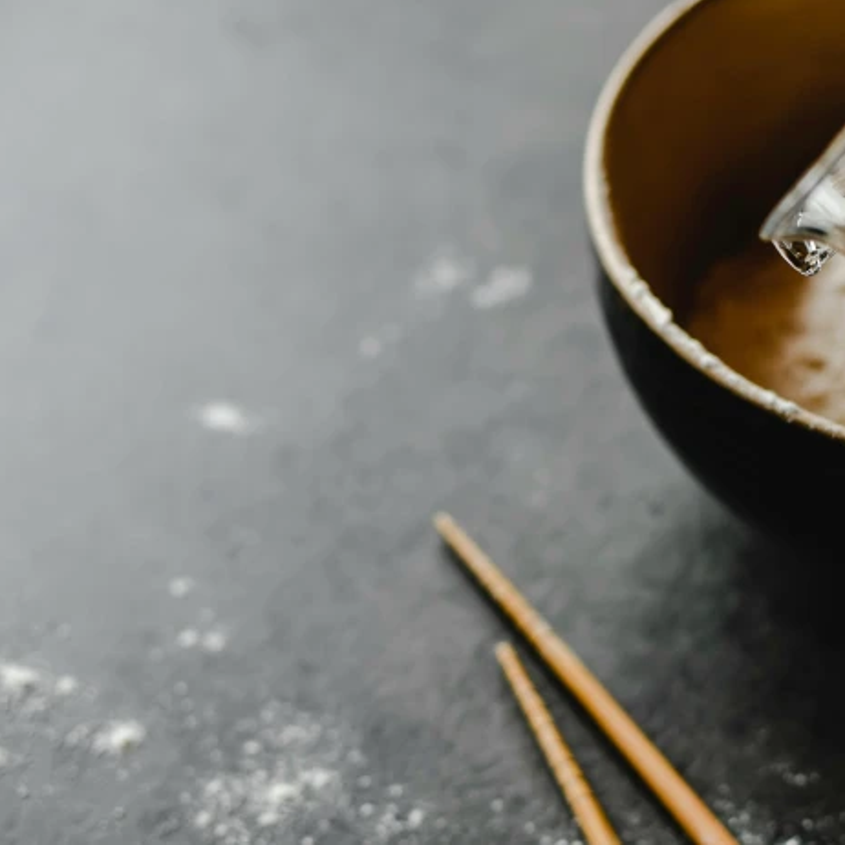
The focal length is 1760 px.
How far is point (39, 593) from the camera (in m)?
0.493
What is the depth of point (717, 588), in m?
0.479
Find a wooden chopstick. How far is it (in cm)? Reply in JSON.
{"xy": [591, 694], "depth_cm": 44.8}
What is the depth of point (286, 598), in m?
0.487
